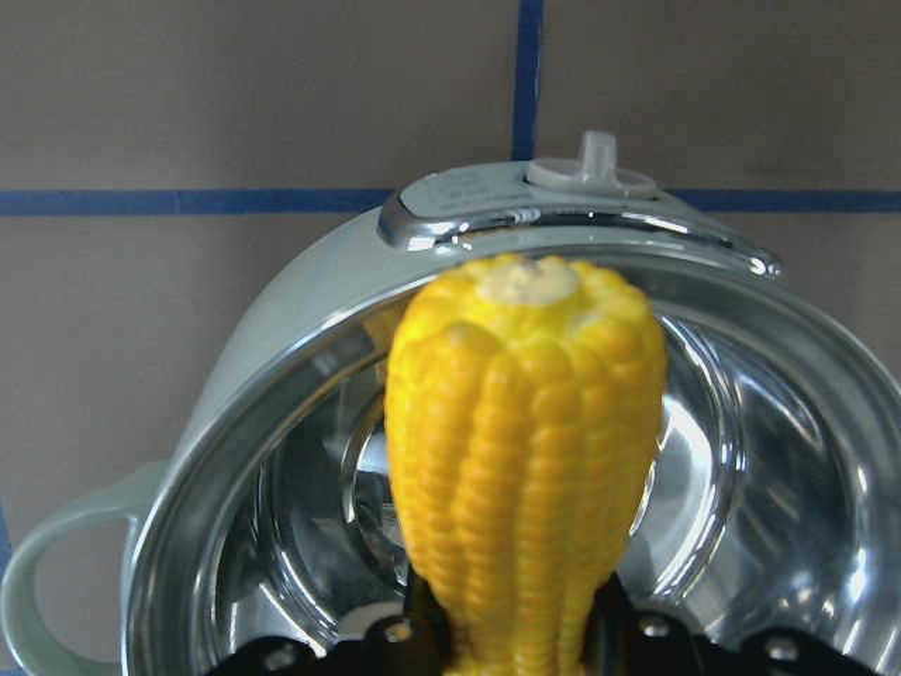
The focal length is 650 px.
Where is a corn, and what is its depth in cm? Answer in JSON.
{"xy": [524, 390], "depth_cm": 9.8}
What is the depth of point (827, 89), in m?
0.280
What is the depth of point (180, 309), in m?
0.279
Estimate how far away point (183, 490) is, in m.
0.158
